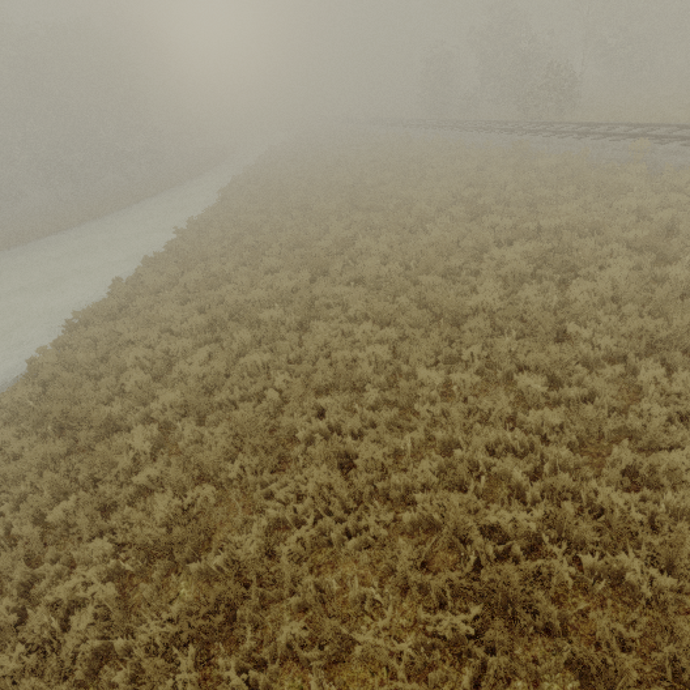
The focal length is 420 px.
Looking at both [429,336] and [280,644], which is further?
[429,336]

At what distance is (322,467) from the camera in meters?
6.03

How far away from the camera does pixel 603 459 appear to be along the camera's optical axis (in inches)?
226

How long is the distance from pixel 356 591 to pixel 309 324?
269 inches

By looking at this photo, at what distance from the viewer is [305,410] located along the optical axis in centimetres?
751

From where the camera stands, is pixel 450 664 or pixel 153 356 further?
pixel 153 356

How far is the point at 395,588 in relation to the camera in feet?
16.2

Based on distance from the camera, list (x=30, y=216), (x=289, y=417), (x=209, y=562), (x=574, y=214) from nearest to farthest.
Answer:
1. (x=209, y=562)
2. (x=289, y=417)
3. (x=574, y=214)
4. (x=30, y=216)

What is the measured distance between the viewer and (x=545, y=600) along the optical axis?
4.19m

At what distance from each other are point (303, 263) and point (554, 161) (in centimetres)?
1129

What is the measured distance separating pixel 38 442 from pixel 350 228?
11.9 m

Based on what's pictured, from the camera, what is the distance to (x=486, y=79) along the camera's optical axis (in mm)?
33738

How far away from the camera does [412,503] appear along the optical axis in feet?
19.0

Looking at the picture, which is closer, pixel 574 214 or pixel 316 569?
pixel 316 569

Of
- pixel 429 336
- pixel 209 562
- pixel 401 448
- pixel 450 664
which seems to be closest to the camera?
pixel 450 664

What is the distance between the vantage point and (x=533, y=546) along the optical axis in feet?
16.4

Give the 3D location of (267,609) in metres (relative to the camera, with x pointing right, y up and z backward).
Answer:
(-0.91, -3.08, -4.98)

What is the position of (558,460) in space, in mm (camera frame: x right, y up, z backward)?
(2887, -1555, -5692)

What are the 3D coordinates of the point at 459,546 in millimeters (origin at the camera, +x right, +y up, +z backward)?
(1336, -2351, -4957)

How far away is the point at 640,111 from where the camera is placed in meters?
20.9

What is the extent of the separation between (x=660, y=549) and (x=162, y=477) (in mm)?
6893
